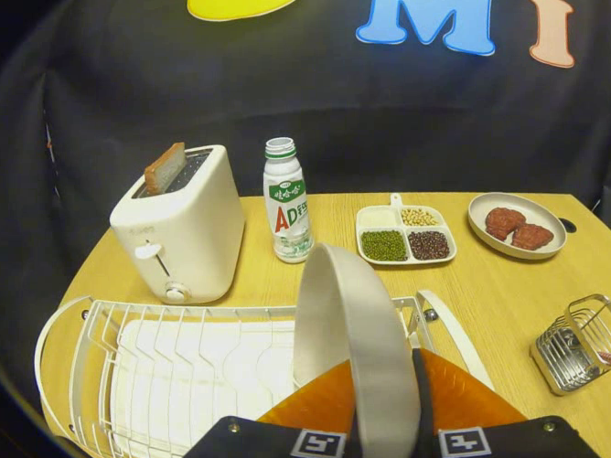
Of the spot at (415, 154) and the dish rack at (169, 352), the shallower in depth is the dish rack at (169, 352).
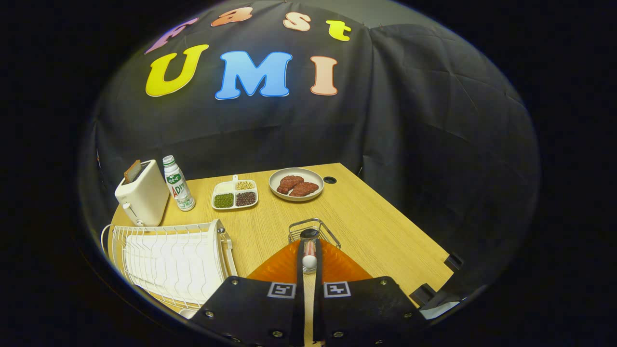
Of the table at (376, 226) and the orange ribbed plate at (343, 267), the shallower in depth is the orange ribbed plate.
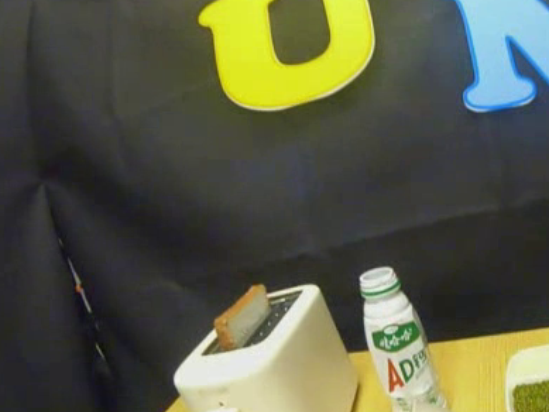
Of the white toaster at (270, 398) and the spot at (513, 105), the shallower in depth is the white toaster at (270, 398).
